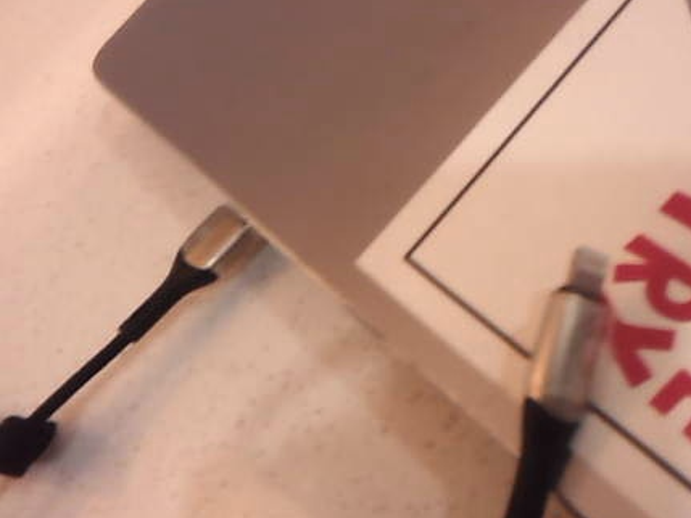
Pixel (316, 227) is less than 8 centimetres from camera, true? no
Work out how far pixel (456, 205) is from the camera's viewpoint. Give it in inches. 6 inches or so.
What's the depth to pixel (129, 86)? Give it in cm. The depth is 22 centimetres.
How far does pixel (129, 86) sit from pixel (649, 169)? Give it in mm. approx 150 millimetres
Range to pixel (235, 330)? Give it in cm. About 18 centimetres.
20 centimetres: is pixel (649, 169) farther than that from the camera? no
